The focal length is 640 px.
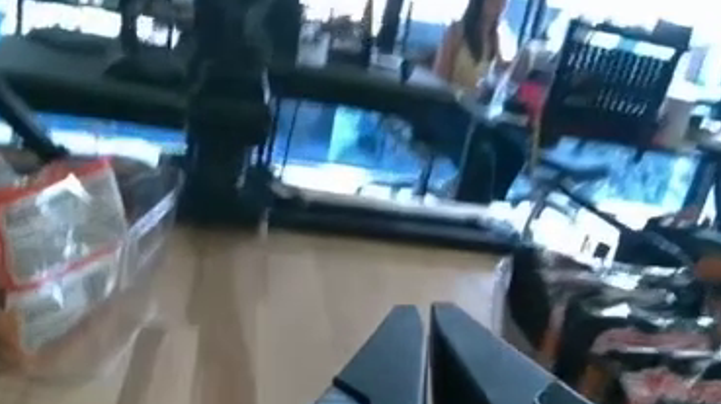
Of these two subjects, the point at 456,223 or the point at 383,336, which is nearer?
the point at 383,336

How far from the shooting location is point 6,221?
0.394 m

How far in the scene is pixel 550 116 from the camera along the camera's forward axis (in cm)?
239.4

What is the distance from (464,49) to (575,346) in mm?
3126

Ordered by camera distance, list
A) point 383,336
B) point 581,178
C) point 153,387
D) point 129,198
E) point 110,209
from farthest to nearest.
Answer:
point 581,178
point 129,198
point 110,209
point 153,387
point 383,336

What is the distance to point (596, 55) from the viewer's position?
2322 mm

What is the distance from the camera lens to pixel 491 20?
10.971 ft

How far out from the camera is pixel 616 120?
2.451 metres

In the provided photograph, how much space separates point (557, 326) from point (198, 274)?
33.0cm

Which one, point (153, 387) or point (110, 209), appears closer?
point (153, 387)

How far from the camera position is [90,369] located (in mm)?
425

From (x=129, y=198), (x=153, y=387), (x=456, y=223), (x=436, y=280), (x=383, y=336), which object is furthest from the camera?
(x=456, y=223)

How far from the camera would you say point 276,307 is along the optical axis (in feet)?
1.821

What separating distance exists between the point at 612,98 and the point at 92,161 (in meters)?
2.276

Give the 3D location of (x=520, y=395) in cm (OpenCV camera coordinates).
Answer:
(1.8, 2.2, 7.0)

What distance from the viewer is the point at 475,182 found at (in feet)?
9.403

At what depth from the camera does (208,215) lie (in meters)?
0.695

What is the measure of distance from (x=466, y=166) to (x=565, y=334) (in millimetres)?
2523

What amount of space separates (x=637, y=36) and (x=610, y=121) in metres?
0.329

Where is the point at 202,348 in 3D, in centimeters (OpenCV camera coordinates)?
(-11.9, 11.0, 47.5)

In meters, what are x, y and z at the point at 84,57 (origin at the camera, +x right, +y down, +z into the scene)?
(-0.473, -0.248, 1.102)

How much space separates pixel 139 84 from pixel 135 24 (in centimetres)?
59.5

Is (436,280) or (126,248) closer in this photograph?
(126,248)
